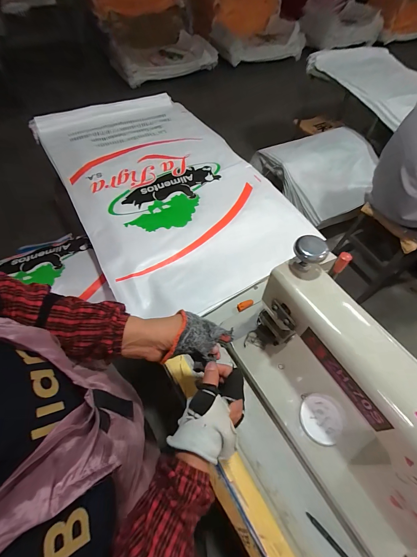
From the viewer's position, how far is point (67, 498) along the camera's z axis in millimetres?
212

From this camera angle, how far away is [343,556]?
1.516 ft

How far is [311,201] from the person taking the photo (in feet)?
4.86

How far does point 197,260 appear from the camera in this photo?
0.79m

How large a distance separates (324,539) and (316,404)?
0.718 feet

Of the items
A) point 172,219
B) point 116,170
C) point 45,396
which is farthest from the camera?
point 116,170

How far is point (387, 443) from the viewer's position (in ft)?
1.22

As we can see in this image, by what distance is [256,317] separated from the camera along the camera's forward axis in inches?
26.25

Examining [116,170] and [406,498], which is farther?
[116,170]

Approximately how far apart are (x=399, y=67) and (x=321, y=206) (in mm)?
1127

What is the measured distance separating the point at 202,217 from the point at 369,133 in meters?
1.63

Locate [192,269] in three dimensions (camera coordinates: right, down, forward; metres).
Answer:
(-0.046, -0.026, 0.776)

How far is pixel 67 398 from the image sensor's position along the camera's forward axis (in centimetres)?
27.3

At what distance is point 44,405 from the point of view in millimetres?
253

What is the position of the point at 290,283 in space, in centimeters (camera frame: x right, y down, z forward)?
(13.7, 0.8, 44.6)

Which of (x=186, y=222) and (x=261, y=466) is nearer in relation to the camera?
(x=261, y=466)

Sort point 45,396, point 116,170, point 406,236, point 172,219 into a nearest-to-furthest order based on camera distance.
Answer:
point 45,396
point 172,219
point 116,170
point 406,236

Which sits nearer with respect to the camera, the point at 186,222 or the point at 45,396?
the point at 45,396

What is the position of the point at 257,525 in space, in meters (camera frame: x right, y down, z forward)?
(0.090, 0.451, 0.487)

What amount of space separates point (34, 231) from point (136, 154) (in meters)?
1.59

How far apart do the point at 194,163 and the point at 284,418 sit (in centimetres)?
90.2

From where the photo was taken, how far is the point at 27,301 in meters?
0.36

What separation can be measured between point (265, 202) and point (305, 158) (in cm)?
73.2
